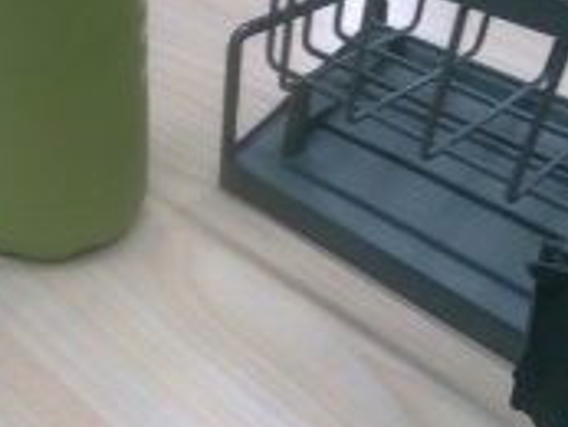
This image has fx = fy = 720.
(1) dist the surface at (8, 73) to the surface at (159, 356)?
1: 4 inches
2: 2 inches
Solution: 1
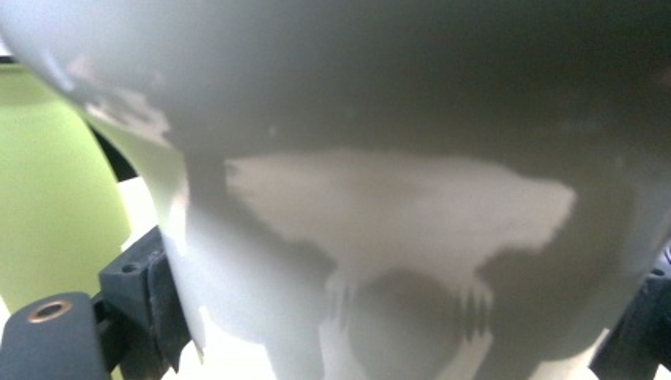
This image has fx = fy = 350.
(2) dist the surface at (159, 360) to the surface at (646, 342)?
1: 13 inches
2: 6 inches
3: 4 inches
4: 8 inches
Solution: 3
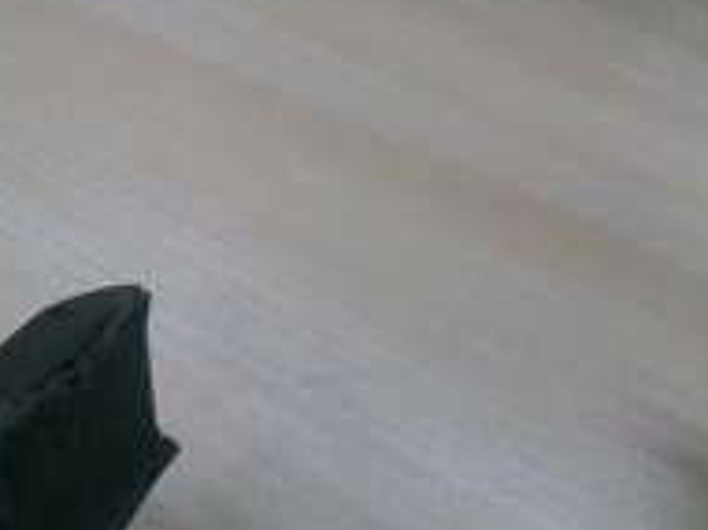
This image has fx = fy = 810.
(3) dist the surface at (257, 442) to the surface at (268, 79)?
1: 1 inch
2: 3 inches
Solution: 2
